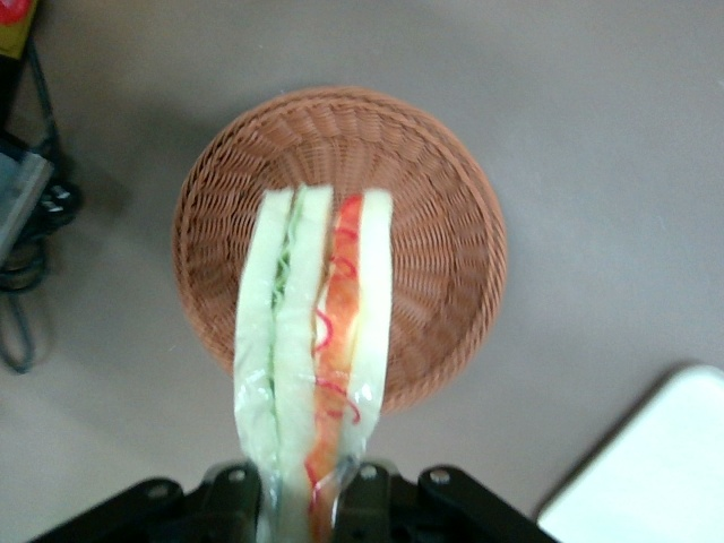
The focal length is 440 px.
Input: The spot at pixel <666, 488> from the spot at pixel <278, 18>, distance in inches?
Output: 24.1 inches
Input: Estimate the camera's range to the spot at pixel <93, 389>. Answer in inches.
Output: 19.4 inches
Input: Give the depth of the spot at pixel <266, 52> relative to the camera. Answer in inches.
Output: 15.4 inches
